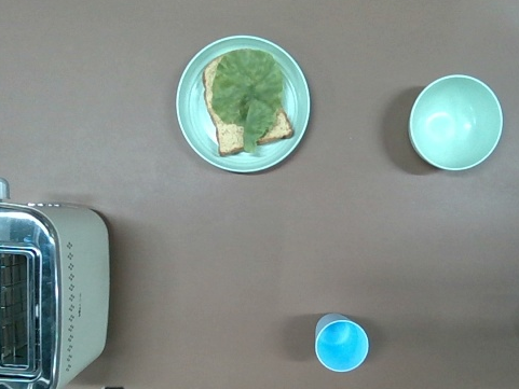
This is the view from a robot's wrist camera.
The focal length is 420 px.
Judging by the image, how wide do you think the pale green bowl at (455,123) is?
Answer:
About 13.7 centimetres, judging by the image.
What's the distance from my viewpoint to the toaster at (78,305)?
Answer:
Roughly 55.0 centimetres from the viewpoint.
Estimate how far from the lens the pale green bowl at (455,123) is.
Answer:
It's roughly 64.3 centimetres from the lens.
